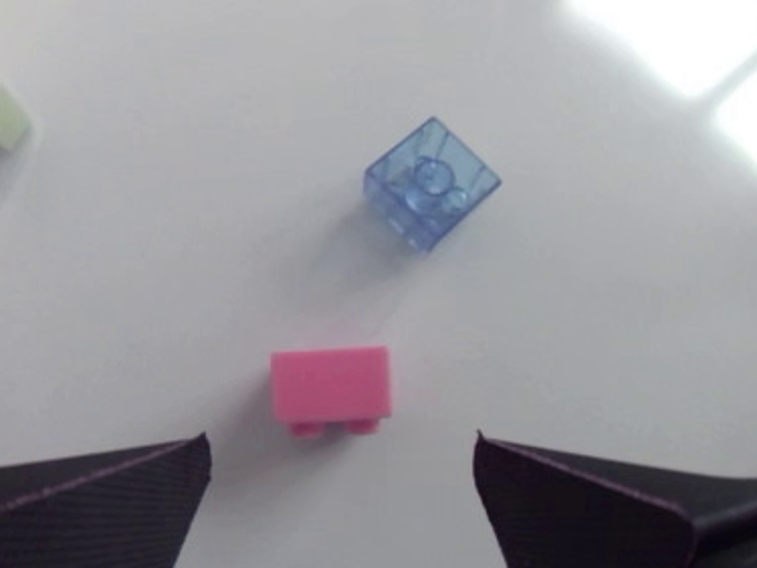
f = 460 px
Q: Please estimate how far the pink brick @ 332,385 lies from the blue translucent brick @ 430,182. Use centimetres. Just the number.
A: 6.9
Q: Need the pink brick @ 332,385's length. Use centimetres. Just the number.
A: 3.1
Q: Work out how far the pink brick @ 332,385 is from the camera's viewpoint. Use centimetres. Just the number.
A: 11.9
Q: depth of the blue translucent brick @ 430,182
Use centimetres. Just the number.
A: 13.5
